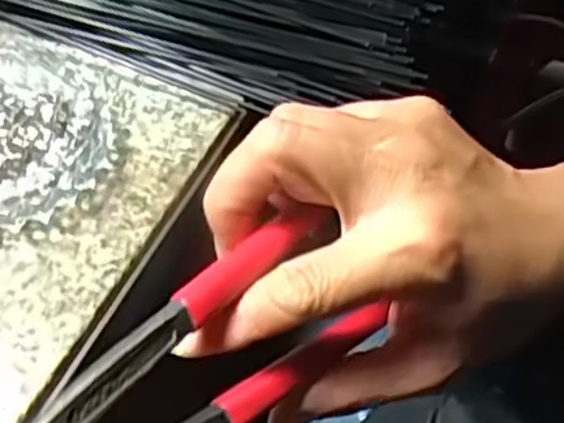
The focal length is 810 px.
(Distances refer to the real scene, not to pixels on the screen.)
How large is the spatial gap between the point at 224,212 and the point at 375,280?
0.049 m

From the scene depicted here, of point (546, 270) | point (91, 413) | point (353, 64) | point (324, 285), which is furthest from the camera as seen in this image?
point (353, 64)

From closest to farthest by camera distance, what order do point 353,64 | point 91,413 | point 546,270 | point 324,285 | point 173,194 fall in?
point 91,413 → point 324,285 → point 546,270 → point 173,194 → point 353,64

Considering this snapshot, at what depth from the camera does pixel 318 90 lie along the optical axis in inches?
20.13

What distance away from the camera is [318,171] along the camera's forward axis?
0.232 meters

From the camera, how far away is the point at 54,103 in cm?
47.0

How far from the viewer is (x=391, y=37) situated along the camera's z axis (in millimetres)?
534

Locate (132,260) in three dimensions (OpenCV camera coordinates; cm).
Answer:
(-7.9, 2.6, 42.5)

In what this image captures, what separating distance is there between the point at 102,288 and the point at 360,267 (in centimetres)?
21.6

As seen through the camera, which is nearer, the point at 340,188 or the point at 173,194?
the point at 340,188

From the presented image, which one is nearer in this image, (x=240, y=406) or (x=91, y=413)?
(x=91, y=413)

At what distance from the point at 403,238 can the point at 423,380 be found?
0.054 meters

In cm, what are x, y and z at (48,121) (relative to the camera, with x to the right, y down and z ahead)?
(-13.5, -5.2, 46.7)

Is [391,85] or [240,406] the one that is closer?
[240,406]

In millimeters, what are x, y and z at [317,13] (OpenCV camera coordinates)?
(23, -129, 529)

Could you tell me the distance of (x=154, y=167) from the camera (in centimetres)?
46.6

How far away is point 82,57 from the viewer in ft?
1.695

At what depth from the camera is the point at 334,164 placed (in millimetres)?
234

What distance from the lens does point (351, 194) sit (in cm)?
23.6

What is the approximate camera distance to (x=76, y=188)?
432 millimetres

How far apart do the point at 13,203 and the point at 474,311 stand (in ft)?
0.869

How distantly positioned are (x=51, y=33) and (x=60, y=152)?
0.116m

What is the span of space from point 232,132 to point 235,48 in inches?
2.04
